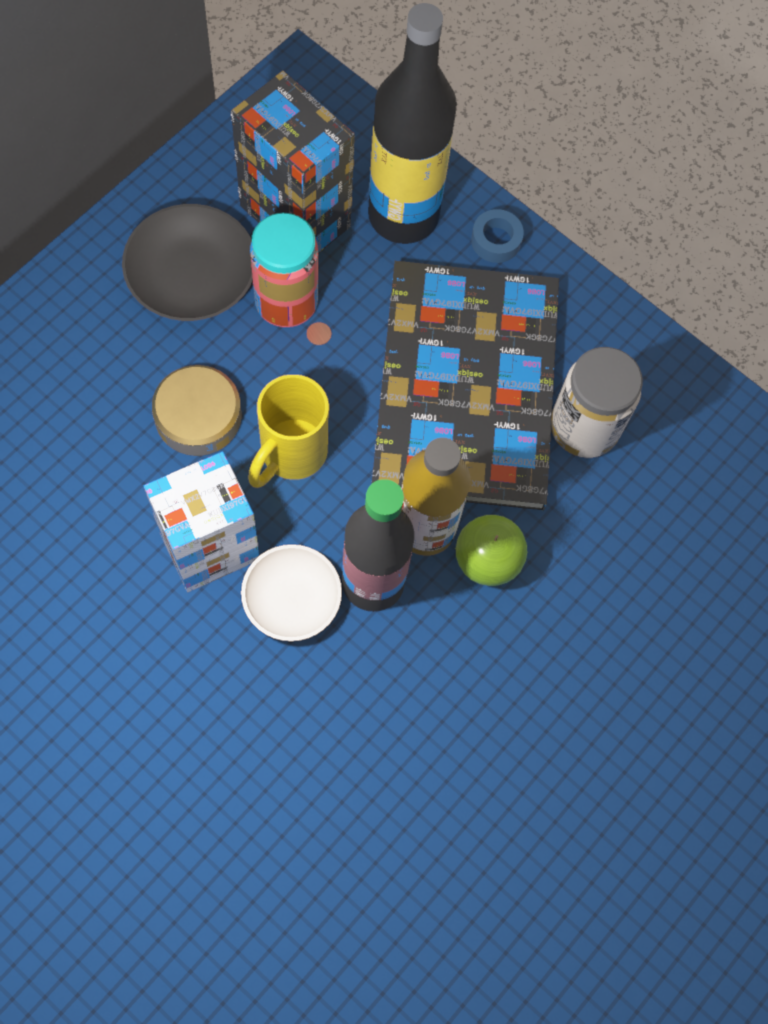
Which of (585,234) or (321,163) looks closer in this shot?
(321,163)

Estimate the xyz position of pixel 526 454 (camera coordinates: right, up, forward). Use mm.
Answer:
(139, 56, 1307)

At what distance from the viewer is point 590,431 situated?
4.146ft

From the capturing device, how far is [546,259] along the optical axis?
1403mm

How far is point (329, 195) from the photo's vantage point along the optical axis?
1308mm

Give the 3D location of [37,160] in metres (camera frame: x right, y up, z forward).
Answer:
(-0.406, 0.412, 1.567)

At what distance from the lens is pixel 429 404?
1.320 meters

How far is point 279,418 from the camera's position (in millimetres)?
1310

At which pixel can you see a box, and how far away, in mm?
(204, 521), 1147 mm

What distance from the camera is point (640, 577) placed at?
1.289m

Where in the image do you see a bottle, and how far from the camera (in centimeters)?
(435, 495), 115.1 centimeters

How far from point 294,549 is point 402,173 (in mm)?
375

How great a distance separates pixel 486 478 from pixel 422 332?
168 mm

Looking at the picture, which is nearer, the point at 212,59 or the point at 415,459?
the point at 415,459

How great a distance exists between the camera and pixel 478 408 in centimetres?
132.1

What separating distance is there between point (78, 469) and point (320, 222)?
0.343 m

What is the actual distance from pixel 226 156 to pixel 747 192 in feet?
4.470

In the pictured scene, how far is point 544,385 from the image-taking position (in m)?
1.333

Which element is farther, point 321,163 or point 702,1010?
point 321,163
